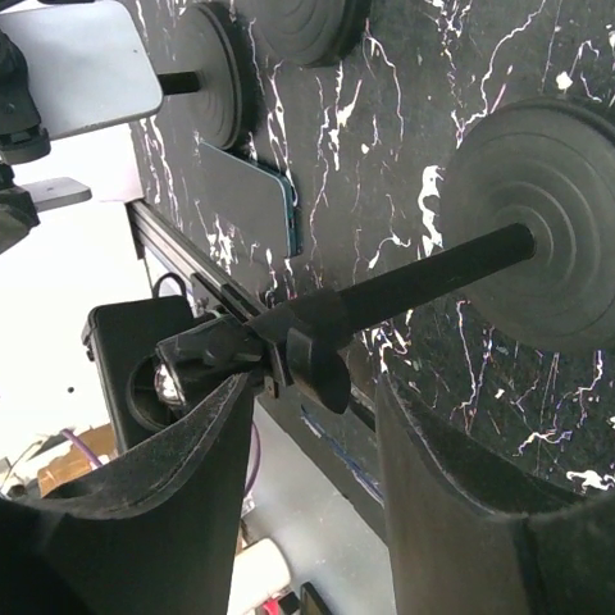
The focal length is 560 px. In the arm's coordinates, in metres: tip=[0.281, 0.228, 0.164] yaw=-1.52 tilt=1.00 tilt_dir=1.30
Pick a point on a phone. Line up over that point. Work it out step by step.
Phone: pixel (94, 86)
Going straight down, the gripper lands at: (602, 258)
Gap right in the picture ≈ -0.250 m
Gap up in the picture ≈ 0.032 m
Picture right, in the arm's axes = (cos(yaw), sin(yaw)) = (cos(-1.52), sin(-1.52)) = (0.051, -0.999)
Picture up, in the arm's axes = (-sin(yaw), cos(yaw)) = (0.999, 0.051)
Move = gap right * picture right + gap up * picture up = -0.250 * (0.051, -0.999) + 0.032 * (0.999, 0.051) = (0.019, 0.251) m
Target = tip + move = (0.281, 0.228) + (0.019, 0.251) = (0.300, 0.479) m
Distance to move = sqrt(0.019^2 + 0.251^2) = 0.252 m
Lined up already (within 0.02 m)? 0.252 >= 0.02, so no
